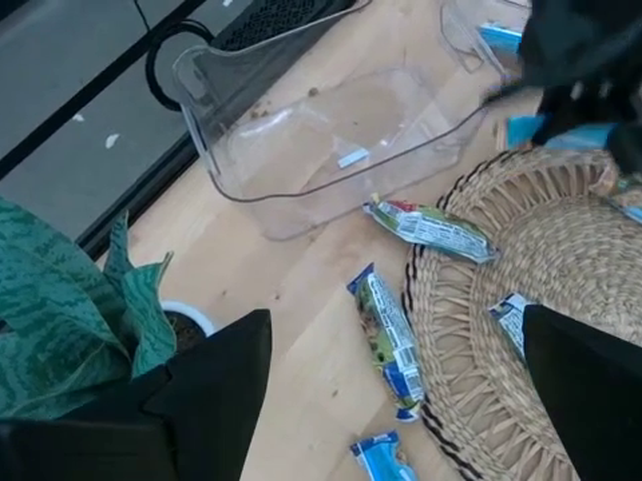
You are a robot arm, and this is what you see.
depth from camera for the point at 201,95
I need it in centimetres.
Depth: 41.7 cm.

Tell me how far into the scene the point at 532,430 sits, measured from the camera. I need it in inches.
Depth: 13.0 in.

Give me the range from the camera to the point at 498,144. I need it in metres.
Its depth is about 0.435 m.

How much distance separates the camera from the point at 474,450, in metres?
I'd say 0.330 m.

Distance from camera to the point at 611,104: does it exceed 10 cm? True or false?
True.

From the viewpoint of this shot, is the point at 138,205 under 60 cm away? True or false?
True.

